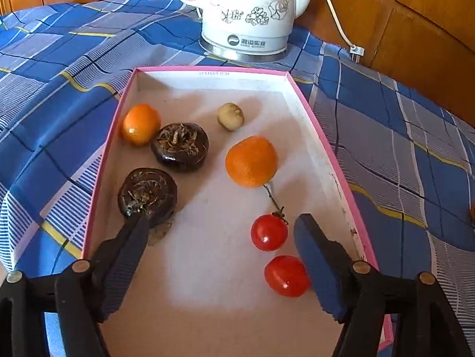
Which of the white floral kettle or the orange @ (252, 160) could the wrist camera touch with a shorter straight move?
The orange.

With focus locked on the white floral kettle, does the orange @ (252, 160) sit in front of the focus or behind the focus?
In front of the focus.

